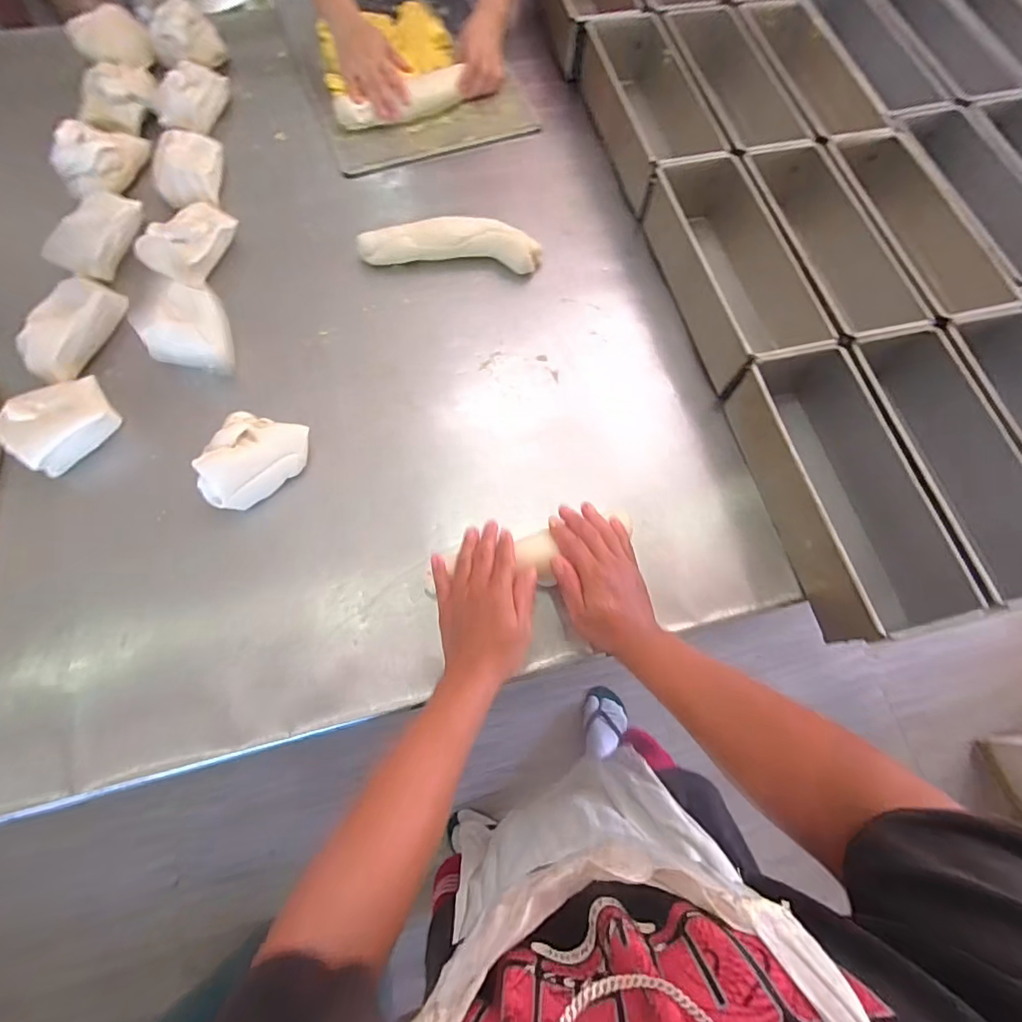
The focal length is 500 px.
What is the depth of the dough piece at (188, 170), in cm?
70.2
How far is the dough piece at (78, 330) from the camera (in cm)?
61.4
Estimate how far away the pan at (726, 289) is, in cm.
67.4
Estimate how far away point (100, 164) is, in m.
0.671
